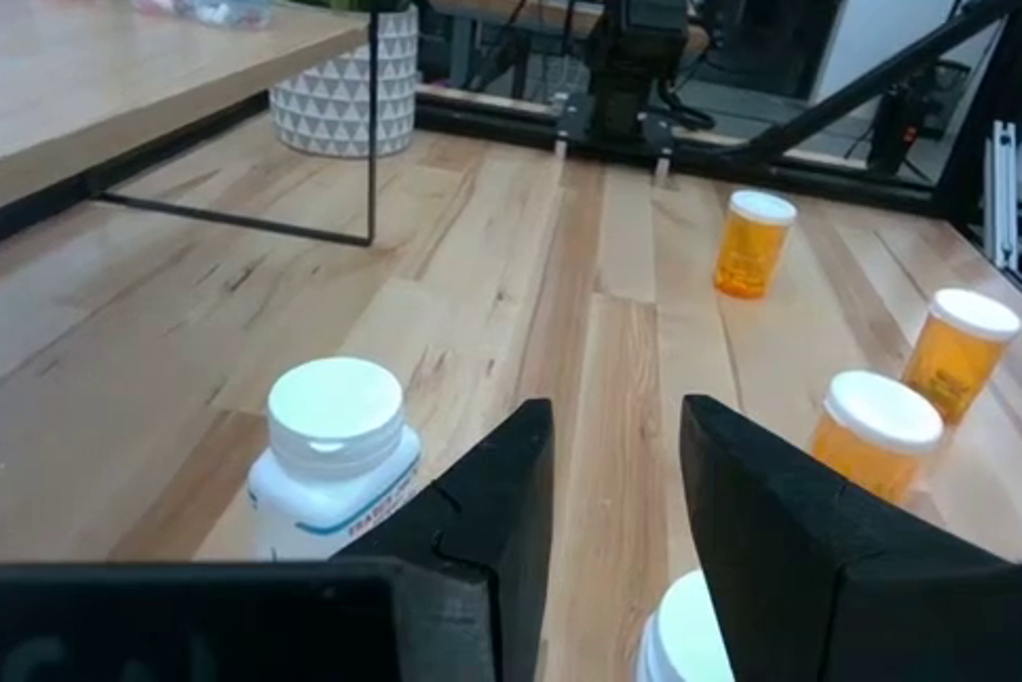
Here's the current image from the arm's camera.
The scene depth at the white bottle located at (332, 474) is 19 cm.
Measured across, the white cap located at (881, 410) comes to 4 cm.
Measured from the camera, the white cap located at (881, 410) is 27 cm away.
